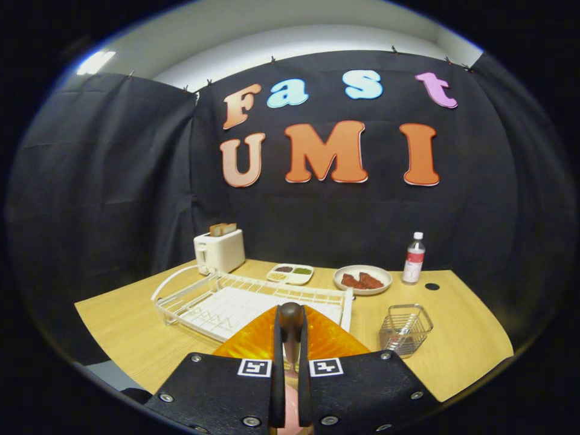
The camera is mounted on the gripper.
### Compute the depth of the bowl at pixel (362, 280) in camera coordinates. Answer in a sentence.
It's 57.8 cm away.

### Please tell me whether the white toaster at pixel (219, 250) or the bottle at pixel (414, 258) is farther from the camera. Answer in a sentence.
My answer is the white toaster.

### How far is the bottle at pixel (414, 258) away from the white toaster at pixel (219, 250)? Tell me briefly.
~62.8 cm

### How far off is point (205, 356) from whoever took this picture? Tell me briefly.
6.0 cm, roughly.

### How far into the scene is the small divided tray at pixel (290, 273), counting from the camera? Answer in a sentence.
The depth is 66.9 cm.

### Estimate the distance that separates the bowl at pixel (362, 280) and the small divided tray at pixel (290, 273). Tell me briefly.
Roughly 24.9 cm in a straight line.

